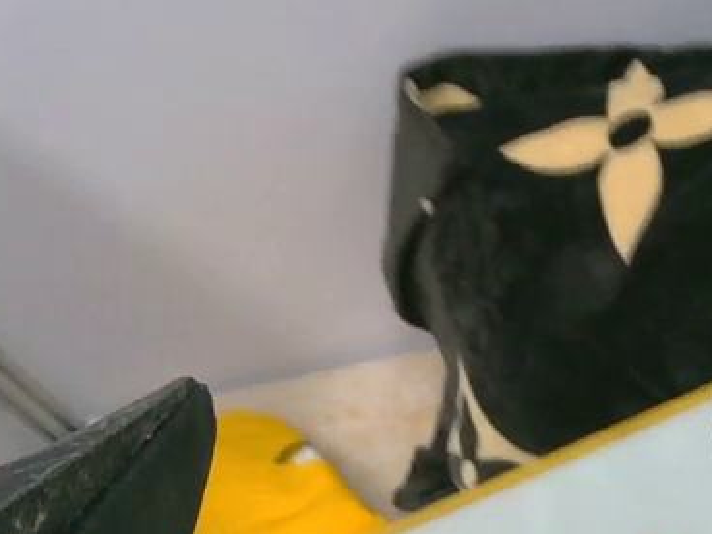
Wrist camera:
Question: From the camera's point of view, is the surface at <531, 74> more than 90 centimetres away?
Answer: no

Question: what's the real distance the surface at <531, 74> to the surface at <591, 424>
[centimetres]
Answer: 26.6 centimetres

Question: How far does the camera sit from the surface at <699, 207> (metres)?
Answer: 0.493 metres

